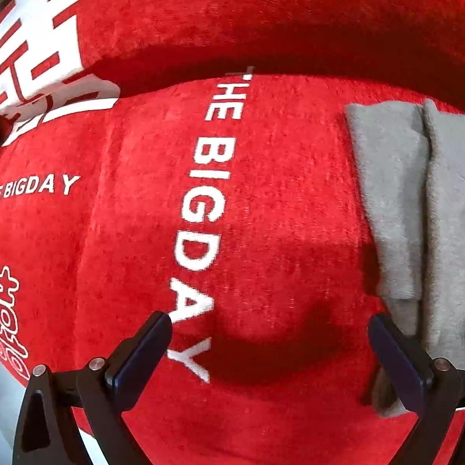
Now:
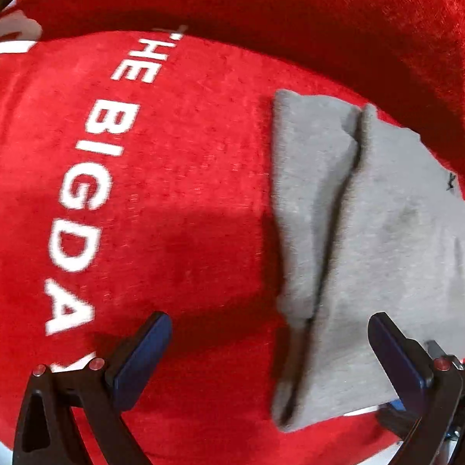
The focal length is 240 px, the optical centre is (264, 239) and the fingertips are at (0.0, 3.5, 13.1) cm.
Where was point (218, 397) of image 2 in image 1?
[322, 381]
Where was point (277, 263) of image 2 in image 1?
[374, 254]
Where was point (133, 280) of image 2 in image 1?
[250, 274]
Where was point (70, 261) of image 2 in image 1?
[193, 262]
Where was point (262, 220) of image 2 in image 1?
[357, 217]
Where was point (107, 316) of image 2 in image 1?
[227, 305]
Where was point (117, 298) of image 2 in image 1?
[236, 289]
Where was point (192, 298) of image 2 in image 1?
[302, 287]
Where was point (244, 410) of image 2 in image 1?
[346, 395]
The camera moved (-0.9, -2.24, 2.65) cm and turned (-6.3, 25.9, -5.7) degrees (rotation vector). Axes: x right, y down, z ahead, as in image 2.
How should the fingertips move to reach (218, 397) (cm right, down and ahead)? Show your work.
Match in image 1: (322, 381)
Lens distortion: too large to triangulate
Estimated depth ≈ 14.2 cm
Right of the camera ≈ -3.3 cm
Down from the camera ≈ 11.3 cm
Offset = (right, down, depth) - fingertips = (-3.3, 11.3, 14.2) - (0.0, 3.5, 13.1) = (-3.3, 7.8, 1.1) cm
If I closed now, would that point be between the fingertips? no
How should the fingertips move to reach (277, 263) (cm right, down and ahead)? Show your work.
Match in image 1: (374, 254)
Lens distortion: small
With the camera's turn undone = (374, 254) rotated by (6.3, -25.9, 5.7) degrees = (258, 232)
Shift in y = 232 - 263 = -31 px
Pixels from centre = 232 - 239 = -7 px
Depth = (focal length · move down - pixels from centre · move ahead) / shift = (240 · (-2.24) - (-7) · 2.65) / (-31) = (-537.6 - (-18.55)) / (-31) = -519.05 / (-31) = 16.7 cm
Right of the camera = (x - centre x) · depth / focal length = (277 - 264) · 16.7 / 240 = 0.9 cm
Down from the camera = (y - centre y) · depth / focal length = (263 - 239) · 16.7 / 240 = 1.7 cm
Offset = (right, down, depth) - fingertips = (0.9, 1.7, 16.7) - (0.0, 3.5, 13.1) = (0.9, -1.8, 3.6) cm
If I closed now, would that point be between the fingertips? no
